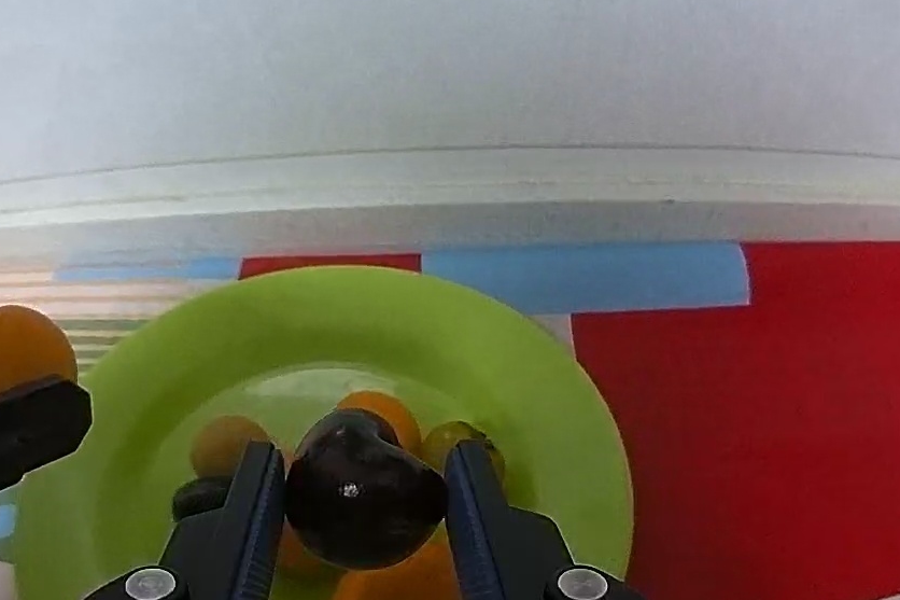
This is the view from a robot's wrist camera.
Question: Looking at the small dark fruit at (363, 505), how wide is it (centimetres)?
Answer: around 2.9 cm

